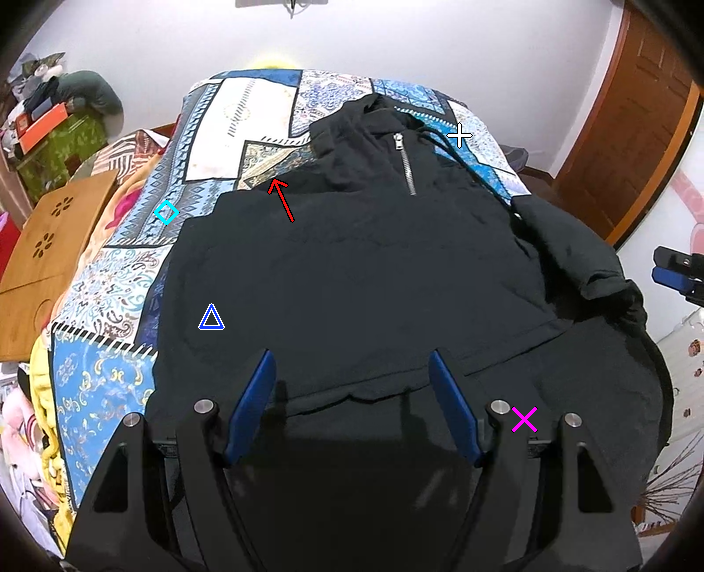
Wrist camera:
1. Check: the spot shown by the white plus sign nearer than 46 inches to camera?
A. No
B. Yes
B.
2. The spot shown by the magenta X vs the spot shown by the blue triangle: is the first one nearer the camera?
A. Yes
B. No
A.
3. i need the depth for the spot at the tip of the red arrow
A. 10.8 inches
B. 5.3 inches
A.
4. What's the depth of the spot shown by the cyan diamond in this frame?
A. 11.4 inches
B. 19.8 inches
A.
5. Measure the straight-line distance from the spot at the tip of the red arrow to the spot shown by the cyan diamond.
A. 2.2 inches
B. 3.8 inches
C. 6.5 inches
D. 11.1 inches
C.
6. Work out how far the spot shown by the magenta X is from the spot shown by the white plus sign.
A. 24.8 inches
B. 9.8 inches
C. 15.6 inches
A.
